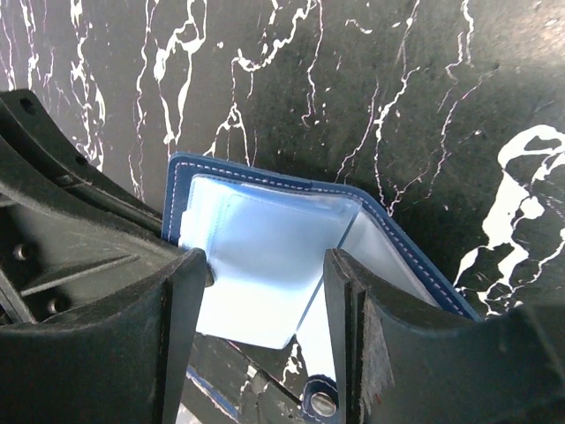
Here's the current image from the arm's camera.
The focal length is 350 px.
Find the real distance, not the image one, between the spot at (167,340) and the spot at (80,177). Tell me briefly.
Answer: About 9.8 centimeters, straight-line.
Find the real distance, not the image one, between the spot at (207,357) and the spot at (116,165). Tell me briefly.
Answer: About 18.5 centimeters, straight-line.
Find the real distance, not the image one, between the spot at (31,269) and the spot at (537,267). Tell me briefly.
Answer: About 21.3 centimeters, straight-line.
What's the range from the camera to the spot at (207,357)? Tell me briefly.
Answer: Roughly 30.5 centimeters.
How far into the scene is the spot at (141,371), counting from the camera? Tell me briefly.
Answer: Looks like 8.2 centimeters.
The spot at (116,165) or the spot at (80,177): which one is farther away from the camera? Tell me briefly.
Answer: The spot at (116,165) is the farther one.
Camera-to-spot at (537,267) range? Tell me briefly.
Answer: Depth: 13.8 centimeters.
